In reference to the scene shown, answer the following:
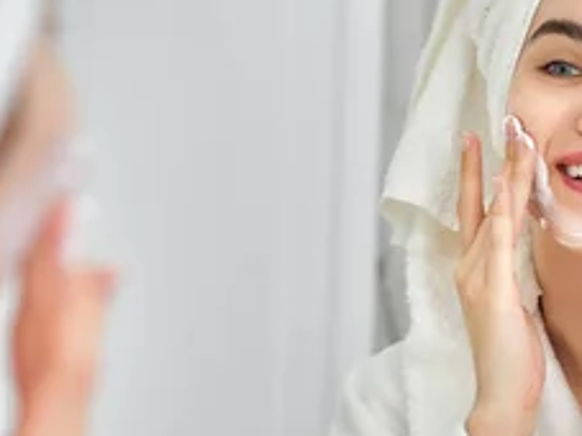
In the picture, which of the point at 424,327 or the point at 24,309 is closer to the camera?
the point at 24,309

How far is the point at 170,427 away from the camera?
0.96 meters

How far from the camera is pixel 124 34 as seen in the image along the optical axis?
92 cm

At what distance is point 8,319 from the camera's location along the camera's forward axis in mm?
712

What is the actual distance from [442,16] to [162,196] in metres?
0.19

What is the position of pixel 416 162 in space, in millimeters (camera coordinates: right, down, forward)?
(72, -31, 951)

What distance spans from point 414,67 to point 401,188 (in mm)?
70

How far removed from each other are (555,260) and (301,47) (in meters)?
0.20

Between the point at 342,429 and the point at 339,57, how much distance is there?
220mm

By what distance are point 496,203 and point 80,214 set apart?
27cm

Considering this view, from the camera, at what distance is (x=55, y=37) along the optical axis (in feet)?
2.25

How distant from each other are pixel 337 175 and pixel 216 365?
0.44 ft

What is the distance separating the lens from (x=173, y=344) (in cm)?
96

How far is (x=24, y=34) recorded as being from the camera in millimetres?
635

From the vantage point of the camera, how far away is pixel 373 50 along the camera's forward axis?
0.96 m

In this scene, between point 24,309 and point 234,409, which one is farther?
point 234,409

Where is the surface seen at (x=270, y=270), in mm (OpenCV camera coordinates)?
(-12, 31, 985)

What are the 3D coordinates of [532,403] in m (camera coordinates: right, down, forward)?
(0.14, 0.10, 0.93)

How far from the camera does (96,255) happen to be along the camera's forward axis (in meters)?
0.85

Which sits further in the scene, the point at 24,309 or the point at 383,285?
the point at 383,285

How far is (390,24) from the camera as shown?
0.96 metres
